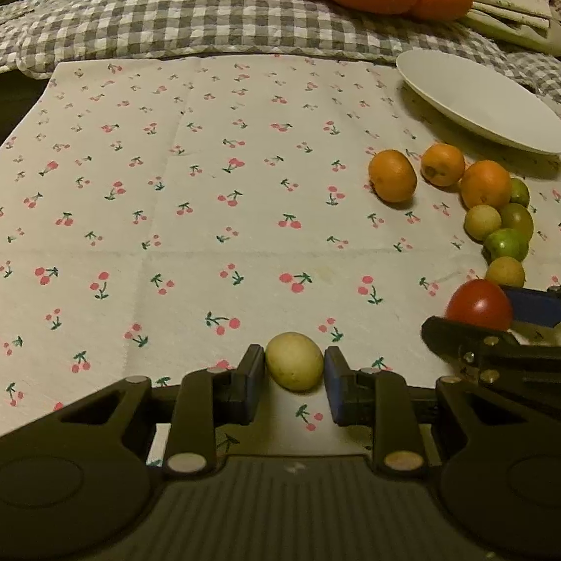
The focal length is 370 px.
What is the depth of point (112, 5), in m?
0.342
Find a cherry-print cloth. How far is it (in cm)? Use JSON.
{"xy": [200, 211], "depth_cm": 22.9}
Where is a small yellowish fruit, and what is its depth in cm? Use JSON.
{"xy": [294, 360], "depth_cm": 15.2}
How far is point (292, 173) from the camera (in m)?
0.261
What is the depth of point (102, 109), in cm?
29.8
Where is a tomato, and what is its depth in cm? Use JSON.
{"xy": [480, 304], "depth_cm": 17.2}
